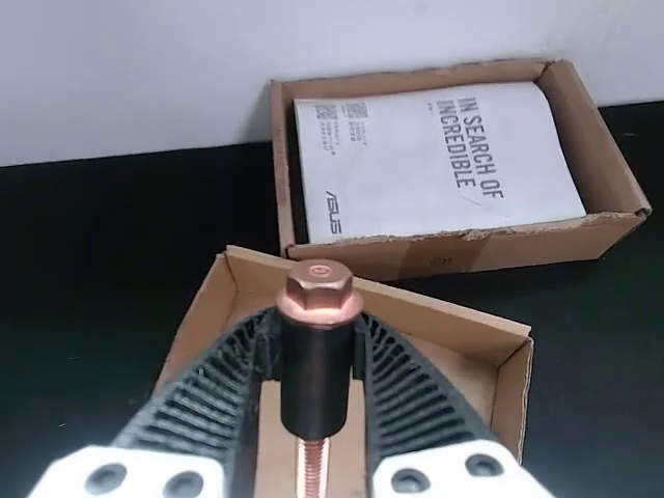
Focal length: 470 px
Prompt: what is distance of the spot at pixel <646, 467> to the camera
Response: approx. 228 mm

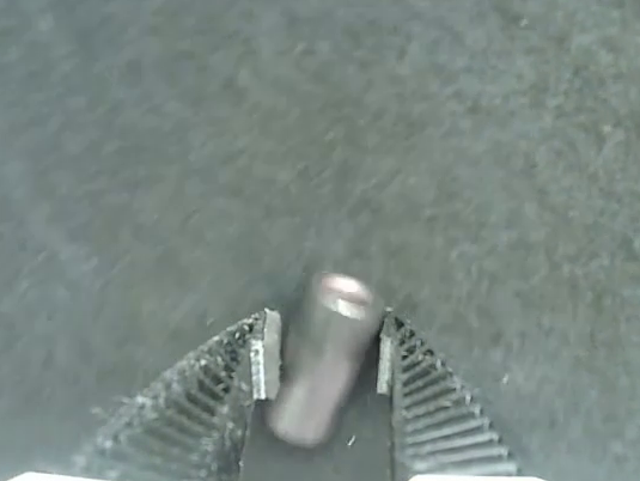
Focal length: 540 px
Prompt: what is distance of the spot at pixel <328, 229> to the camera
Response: approx. 135 mm

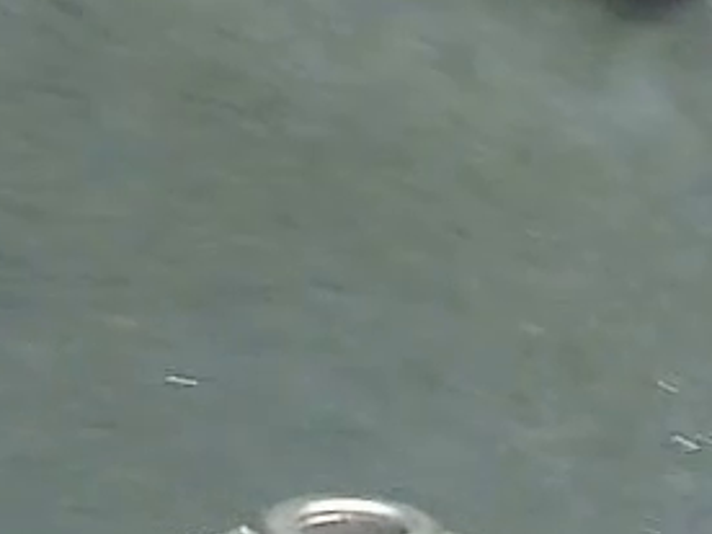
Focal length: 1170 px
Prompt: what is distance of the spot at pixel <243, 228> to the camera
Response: approx. 258 mm

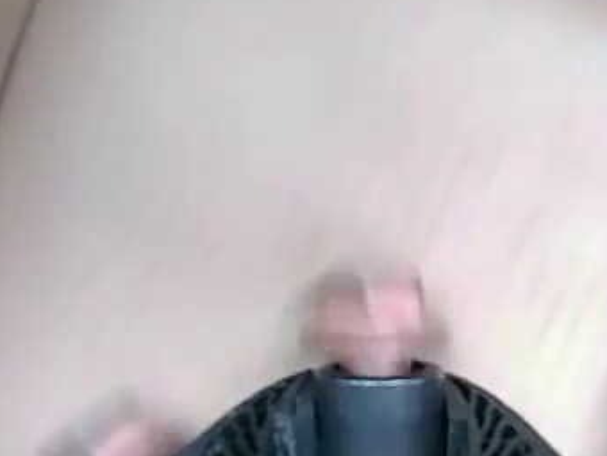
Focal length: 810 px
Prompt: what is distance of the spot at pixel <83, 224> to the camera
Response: approx. 163 mm

